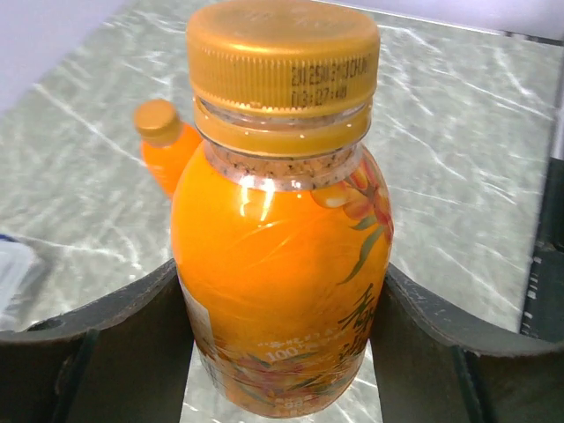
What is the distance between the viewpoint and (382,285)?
0.359 ft

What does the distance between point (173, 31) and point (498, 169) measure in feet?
1.747

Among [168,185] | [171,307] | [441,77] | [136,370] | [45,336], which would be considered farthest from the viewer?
[441,77]

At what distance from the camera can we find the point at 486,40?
535mm

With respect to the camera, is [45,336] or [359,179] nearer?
[45,336]

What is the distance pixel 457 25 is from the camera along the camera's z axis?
1.838 ft

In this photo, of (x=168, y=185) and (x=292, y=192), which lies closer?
(x=292, y=192)

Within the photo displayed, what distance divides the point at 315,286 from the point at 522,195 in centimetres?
40.2

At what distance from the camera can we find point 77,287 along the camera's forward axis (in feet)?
1.331

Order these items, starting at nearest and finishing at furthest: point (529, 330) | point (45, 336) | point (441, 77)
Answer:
1. point (45, 336)
2. point (529, 330)
3. point (441, 77)

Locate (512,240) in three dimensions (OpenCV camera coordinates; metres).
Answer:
(0.235, 0.029, 0.373)

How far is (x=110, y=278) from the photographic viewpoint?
406 millimetres

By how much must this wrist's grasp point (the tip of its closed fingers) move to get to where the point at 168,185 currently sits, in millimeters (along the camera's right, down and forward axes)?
(-120, -46, 255)

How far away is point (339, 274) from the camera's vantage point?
0.287ft

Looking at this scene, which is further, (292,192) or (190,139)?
(190,139)

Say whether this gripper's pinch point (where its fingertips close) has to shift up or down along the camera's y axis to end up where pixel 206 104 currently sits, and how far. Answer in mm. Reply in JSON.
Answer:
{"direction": "up", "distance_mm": 39}

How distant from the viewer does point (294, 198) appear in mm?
81

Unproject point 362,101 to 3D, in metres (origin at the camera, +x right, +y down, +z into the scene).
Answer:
(0.016, -0.022, 0.074)

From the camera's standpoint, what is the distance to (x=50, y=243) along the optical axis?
1.440 ft

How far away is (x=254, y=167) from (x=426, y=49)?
554 millimetres

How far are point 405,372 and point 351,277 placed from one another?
2.5cm

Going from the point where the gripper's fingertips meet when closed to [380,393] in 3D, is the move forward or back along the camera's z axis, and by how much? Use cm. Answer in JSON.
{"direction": "back", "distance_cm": 3.5}

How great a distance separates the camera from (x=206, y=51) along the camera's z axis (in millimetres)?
68

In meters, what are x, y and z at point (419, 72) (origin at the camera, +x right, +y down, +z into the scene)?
(0.189, -0.191, 0.513)

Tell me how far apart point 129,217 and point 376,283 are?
400 mm

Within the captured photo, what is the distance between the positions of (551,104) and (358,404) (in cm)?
43.0

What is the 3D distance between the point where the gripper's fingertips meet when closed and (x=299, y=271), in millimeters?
65
